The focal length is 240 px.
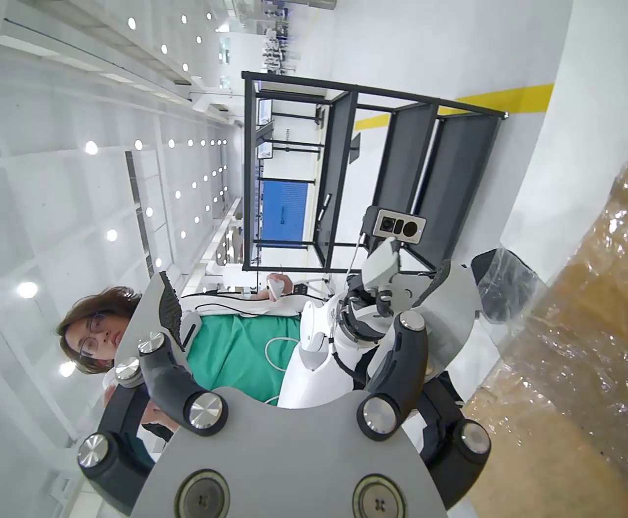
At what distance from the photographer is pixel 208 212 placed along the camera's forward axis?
5.599m

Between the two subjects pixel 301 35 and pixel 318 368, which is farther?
pixel 301 35

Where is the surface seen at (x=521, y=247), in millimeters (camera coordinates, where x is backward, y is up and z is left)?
(-260, 8, -248)

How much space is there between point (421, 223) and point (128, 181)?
4.798 metres

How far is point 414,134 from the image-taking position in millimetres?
1021

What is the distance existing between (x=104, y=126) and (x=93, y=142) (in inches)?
13.36

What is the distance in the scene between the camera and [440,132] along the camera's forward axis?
4.140ft

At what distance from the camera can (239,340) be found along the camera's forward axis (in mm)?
695

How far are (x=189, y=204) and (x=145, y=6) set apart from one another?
346.5 cm

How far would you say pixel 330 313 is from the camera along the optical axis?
11.50 inches

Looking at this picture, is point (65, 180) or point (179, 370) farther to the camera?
point (65, 180)

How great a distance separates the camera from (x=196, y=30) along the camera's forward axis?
4034 millimetres

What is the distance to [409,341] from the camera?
73mm

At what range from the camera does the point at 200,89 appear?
181.31 inches

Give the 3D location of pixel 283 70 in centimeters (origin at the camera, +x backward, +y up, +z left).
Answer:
(-415.9, 334.6, 43.3)

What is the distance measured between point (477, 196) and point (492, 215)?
0.129m

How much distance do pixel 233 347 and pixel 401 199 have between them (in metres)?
0.961

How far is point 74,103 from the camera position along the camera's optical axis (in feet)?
9.233

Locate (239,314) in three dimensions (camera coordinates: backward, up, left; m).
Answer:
(-0.731, -0.187, 0.209)

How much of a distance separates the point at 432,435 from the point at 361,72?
2.999m

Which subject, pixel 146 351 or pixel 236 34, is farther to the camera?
pixel 236 34

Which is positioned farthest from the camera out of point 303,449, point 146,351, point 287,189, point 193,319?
point 287,189

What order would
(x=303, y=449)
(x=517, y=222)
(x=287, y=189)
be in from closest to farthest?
(x=303, y=449), (x=517, y=222), (x=287, y=189)
